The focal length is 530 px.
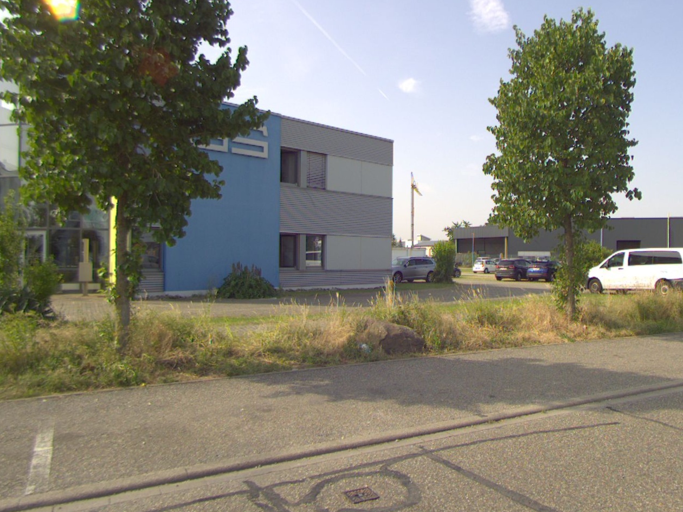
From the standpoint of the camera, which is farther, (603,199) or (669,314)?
(669,314)

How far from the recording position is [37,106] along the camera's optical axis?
6.14 meters

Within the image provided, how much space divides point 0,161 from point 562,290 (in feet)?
84.5

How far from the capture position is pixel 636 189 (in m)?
10.1

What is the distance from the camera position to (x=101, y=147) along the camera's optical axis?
6522 millimetres

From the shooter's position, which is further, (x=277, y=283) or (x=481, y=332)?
(x=277, y=283)

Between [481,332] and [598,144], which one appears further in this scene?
[598,144]

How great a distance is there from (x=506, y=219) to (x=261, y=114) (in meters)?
5.60

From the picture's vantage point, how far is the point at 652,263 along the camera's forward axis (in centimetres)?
1974

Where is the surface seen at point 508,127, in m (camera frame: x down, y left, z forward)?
(-2.48, -3.37, 10.49)

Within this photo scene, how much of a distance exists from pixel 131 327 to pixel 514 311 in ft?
24.4

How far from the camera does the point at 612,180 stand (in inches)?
389

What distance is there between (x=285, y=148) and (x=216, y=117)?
52.7 ft

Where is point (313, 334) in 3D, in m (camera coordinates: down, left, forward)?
(1.20, 0.44, 8.61)

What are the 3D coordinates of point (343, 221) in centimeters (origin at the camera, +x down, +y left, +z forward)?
(-147, -15, 2389)

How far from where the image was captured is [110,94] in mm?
6246

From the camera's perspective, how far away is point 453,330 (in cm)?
891

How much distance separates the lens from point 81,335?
7243 mm

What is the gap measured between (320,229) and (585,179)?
1458 cm

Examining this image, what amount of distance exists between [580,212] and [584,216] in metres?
0.44

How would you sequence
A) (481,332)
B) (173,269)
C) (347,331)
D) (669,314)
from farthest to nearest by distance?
(173,269)
(669,314)
(481,332)
(347,331)

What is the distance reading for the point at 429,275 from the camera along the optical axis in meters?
30.1

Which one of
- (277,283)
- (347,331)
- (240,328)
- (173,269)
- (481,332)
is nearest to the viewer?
(347,331)
